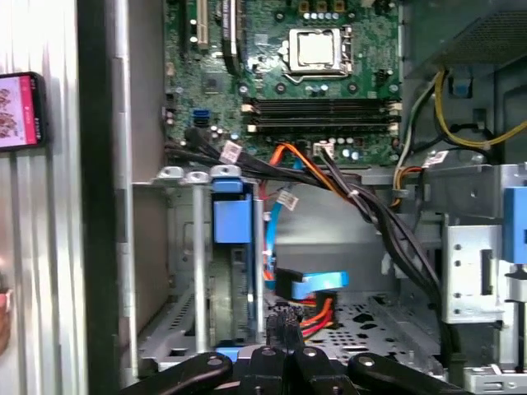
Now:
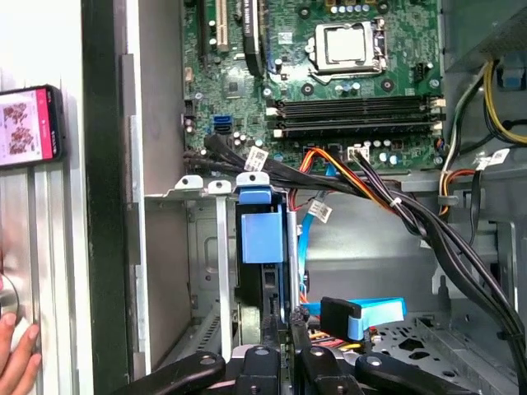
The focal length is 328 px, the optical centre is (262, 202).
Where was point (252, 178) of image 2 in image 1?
[225, 170]
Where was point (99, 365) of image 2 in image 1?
[90, 328]
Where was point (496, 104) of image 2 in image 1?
[444, 110]
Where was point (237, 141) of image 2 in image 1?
[214, 134]
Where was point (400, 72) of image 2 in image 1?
[364, 77]
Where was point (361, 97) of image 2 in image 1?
[329, 98]
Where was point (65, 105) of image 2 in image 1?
[49, 93]
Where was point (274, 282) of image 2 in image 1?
[242, 260]
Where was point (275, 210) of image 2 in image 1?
[244, 198]
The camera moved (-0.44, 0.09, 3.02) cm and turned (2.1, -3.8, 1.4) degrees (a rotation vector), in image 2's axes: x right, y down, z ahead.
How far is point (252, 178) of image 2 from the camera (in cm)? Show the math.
In image 1: (225, 170)
Lens distortion: small
With the camera's turn undone = (225, 170) rotated by (-2.1, 3.8, -1.4) degrees = (246, 183)
Disparity in x = 246 - 252 = -6 px, too small to triangulate
Estimated depth: about 17.5 cm
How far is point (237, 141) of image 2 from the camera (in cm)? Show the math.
In image 1: (214, 134)
Lens distortion: small
With the camera's turn undone = (214, 134) rotated by (-2.1, 3.8, -1.4) degrees = (235, 148)
Disparity in y = 148 - 141 = 7 px, too small to triangulate
Estimated depth: about 30.7 cm
